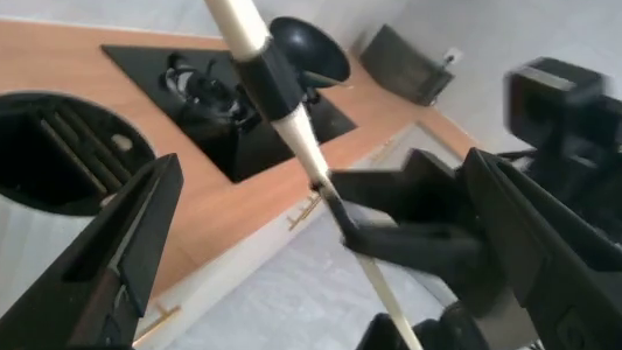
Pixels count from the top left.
### Distance of the black cooktop at (216, 141) relative to the spot at pixel (405, 71)?
around 1.27 m

### Is the spot at pixel (405, 71) or the black cooktop at (216, 141) the nearer one?
the black cooktop at (216, 141)

### Need depth of the spot at pixel (371, 83) from the camera.
around 1.72 m

### How far off is the spot at pixel (438, 28) from the spot at pixel (208, 216)?
around 1.71 m

### Depth estimate for the spot at pixel (208, 216), please.
around 0.57 m

### Range to the spot at pixel (438, 28)?
around 1.87 m

### In the actual world, the spot at pixel (396, 42) is how far from the spot at pixel (371, 83)?
around 0.22 m

### Depth of the spot at pixel (614, 33) from the viewer?
around 1.58 m

